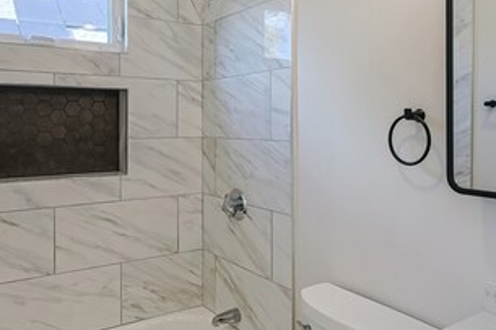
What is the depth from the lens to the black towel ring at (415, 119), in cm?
141.0
